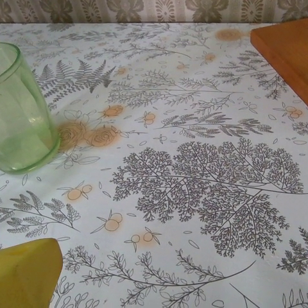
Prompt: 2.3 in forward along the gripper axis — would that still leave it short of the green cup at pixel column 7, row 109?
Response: Yes.

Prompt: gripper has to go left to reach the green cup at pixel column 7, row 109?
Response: Yes.

